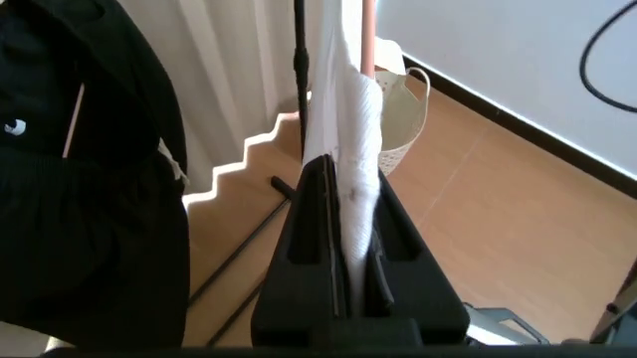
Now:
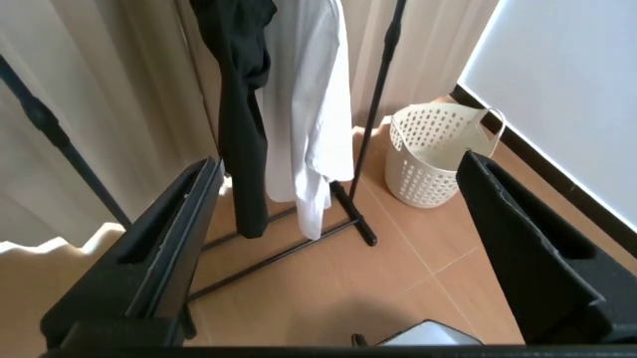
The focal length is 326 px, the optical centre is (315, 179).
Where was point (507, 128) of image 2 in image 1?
[427, 71]
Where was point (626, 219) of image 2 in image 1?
[549, 130]
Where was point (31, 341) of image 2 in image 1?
out of view
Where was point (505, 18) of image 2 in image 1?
out of view
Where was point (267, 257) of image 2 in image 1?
[247, 293]
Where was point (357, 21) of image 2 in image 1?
[248, 24]
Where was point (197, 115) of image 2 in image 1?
hidden
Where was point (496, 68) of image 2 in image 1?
[400, 13]
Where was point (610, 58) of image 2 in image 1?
out of view
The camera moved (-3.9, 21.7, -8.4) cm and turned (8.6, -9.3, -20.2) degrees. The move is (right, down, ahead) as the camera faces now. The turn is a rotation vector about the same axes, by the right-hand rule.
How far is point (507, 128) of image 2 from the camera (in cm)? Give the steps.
Same point in image 1: (427, 71)
Lens distortion: small
Without the rotation = (427, 71) rotated by (-8.6, 9.3, 20.2) degrees = (509, 172)
Shift in y = 172 - 128 = 44 px
Pixels from centre = 172 - 179 = -7 px
Depth = (focal length * move down - pixels from centre * move ahead) / shift = (326 * 21.7 - (-7) * (-8.4)) / 44 = (7074.2 - 58.8) / 44 = 7015.4 / 44 = 159.4 cm
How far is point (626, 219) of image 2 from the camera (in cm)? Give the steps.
Same point in image 1: (549, 130)
Lens distortion: small
Without the rotation = (549, 130) rotated by (-8.6, 9.3, 20.2) degrees = (636, 282)
Shift in y = 282 - 219 = 63 px
Pixels from centre = 282 - 179 = 103 px
Depth = (focal length * move down - pixels from centre * move ahead) / shift = (326 * 21.7 - 103 * (-8.4)) / 63 = (7074.2 - (-865.2)) / 63 = 7939.4 / 63 = 126.0 cm
